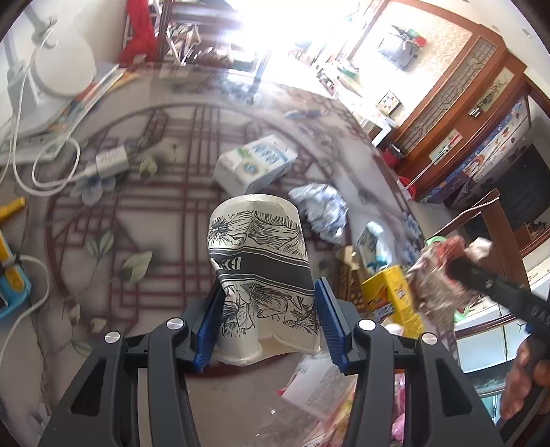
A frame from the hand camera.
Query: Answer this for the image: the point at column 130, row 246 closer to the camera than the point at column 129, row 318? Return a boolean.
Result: false
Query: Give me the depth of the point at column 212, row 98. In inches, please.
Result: 15.3 inches
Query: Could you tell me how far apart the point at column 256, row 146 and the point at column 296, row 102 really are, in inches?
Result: 12.7 inches
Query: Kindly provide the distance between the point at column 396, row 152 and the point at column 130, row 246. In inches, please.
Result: 102.0 inches
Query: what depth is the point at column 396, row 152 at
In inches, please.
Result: 83.5 inches
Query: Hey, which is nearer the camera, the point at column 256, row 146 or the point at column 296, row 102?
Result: the point at column 256, row 146
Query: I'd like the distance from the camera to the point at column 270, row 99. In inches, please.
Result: 18.6 inches
